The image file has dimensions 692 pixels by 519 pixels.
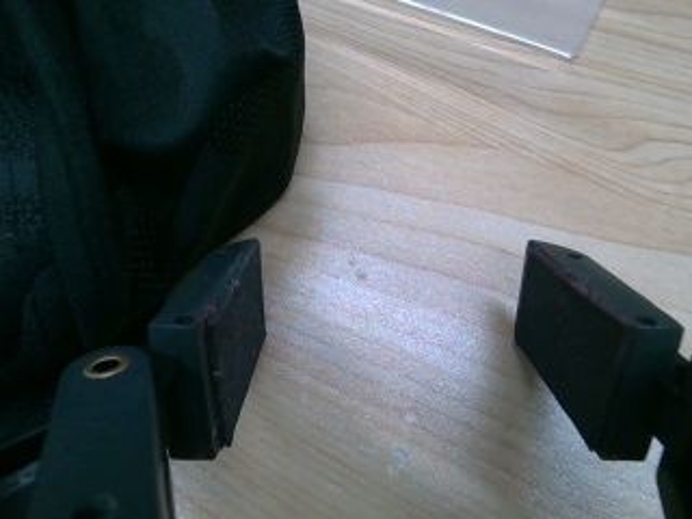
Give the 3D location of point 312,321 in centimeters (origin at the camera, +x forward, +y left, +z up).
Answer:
(11.5, 0.8, -1.5)

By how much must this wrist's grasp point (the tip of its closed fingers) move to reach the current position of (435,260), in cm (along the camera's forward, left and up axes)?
(1.0, -1.3, 0.6)

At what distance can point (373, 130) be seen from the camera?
0.142 meters

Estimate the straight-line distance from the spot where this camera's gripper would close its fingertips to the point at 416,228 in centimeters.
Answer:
2.2

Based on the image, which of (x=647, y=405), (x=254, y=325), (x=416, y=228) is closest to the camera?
(x=647, y=405)

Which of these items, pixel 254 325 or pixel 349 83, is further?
pixel 349 83

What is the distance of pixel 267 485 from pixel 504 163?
105 mm

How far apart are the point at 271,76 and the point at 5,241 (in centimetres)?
5.7

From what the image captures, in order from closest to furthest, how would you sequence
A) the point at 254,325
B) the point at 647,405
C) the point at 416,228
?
the point at 647,405 → the point at 254,325 → the point at 416,228

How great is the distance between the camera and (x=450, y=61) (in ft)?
0.509

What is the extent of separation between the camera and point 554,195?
130 mm

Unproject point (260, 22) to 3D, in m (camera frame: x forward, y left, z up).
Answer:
(0.097, 0.018, 0.049)

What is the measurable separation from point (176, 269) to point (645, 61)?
16.2 centimetres

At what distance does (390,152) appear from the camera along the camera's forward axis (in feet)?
0.453

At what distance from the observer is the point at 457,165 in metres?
0.135

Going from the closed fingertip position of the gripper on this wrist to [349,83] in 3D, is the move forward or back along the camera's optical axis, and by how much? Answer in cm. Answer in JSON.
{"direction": "forward", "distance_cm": 3.9}

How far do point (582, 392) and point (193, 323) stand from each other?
2.42 inches

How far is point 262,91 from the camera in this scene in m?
0.098

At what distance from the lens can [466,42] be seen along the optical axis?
159 mm

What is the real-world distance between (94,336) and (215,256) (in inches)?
0.93

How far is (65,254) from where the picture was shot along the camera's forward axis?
2.87 inches

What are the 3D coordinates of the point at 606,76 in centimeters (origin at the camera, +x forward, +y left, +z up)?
(15.1, -8.5, 6.0)

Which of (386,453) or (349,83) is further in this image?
(349,83)

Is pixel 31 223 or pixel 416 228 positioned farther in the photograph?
pixel 416 228

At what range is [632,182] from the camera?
5.17 inches

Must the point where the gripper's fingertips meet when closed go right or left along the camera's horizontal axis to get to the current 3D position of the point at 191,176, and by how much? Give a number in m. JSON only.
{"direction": "left", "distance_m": 0.041}
